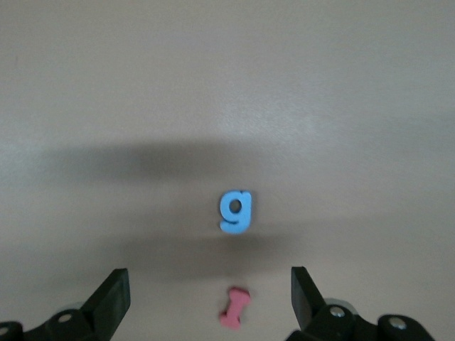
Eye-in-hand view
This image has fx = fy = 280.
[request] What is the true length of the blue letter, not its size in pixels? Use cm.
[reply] 3.4 cm
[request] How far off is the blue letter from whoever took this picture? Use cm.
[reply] 21.8 cm
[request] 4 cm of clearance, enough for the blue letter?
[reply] yes
